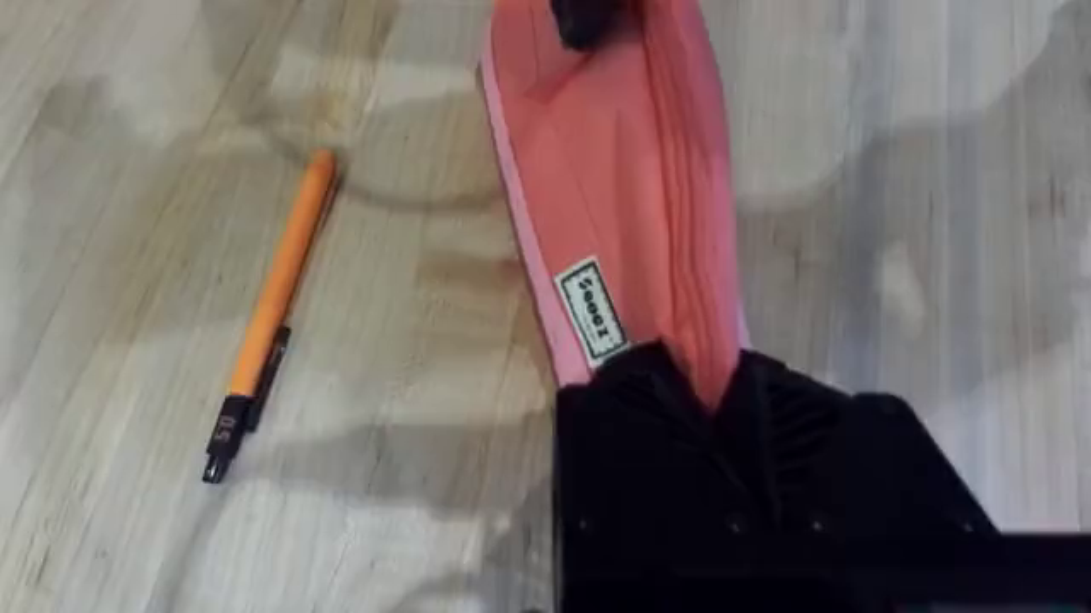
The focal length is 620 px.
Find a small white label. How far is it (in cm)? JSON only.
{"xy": [582, 283], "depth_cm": 22.6}
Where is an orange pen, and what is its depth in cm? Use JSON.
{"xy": [263, 349], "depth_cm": 24.5}
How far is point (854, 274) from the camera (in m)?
0.284
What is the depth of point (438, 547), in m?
0.236
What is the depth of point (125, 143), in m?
0.276
